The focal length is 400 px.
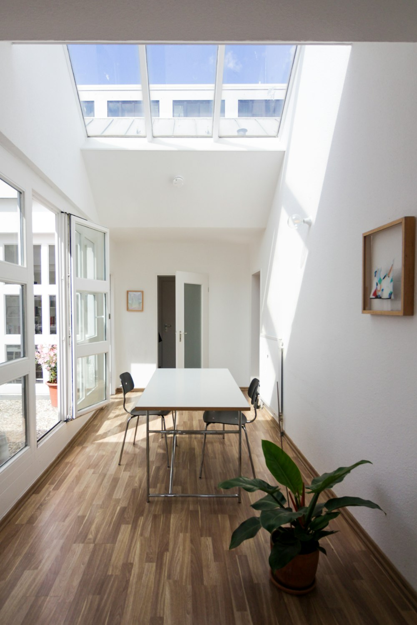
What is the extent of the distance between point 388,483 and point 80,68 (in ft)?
15.6

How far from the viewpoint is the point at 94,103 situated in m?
4.61

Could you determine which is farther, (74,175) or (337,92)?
(74,175)

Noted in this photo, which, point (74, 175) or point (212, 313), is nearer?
point (74, 175)

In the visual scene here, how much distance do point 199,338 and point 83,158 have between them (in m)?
3.39

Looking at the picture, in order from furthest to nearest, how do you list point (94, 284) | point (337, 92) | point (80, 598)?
point (94, 284)
point (337, 92)
point (80, 598)

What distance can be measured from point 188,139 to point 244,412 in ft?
12.5

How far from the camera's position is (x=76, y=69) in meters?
4.30

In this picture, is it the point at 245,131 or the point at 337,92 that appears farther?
the point at 245,131

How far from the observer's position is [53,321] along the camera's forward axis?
257 inches

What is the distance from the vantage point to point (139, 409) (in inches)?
115

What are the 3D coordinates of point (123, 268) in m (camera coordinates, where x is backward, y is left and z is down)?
(-7.01, 1.49, -0.76)

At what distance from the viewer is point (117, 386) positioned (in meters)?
6.89

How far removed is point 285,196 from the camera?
4.66 meters

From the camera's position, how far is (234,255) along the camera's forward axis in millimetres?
7094

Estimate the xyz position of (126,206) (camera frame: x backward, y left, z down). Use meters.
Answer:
(-5.45, 1.11, -1.44)

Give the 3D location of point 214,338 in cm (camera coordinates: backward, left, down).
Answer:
(-714, -11, 47)

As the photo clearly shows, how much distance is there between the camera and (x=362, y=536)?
249 centimetres

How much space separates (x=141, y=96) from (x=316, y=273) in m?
2.89

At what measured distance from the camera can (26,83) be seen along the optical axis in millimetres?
3123

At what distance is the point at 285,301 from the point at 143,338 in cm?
321

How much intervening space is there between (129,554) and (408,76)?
302 centimetres

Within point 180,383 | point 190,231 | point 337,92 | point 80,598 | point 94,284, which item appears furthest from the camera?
point 190,231
